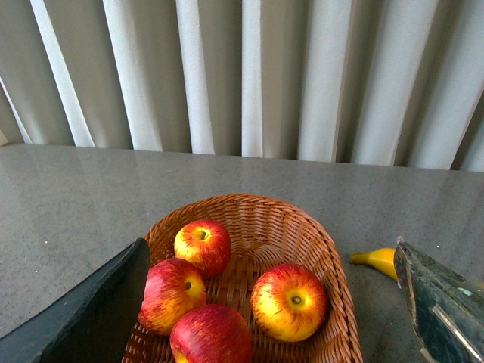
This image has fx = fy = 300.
Query: Looking at this frame, how far are the fingertips from the apple located at column 288, row 298?
Result: Around 20.6 cm
Query: Along the direction of approach, how far does the wicker basket located at column 273, row 234 lie ahead of the tips?
Result: Around 26.0 cm
Query: Give me the side offset to the wicker basket located at column 273, row 234, measured from the fingertips.
Result: Right: 3.7 cm
